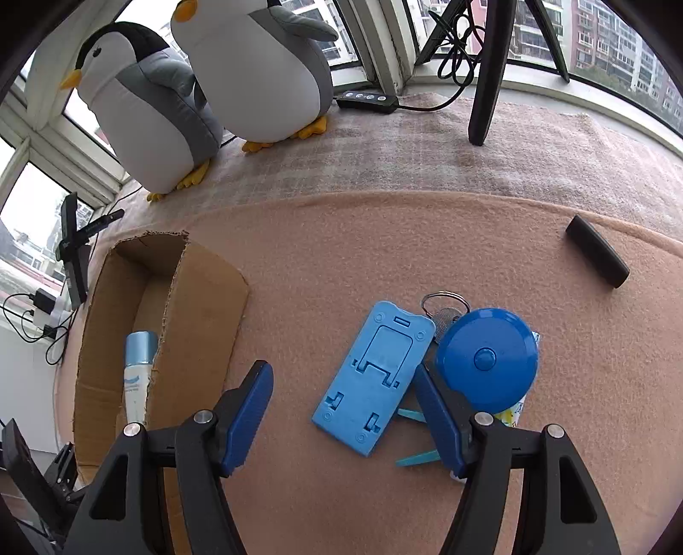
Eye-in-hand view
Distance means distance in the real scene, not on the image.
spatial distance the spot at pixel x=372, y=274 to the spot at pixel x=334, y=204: 2.5 in
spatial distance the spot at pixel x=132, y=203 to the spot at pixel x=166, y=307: 18.1 in
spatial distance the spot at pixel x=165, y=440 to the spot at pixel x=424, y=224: 6.7 in
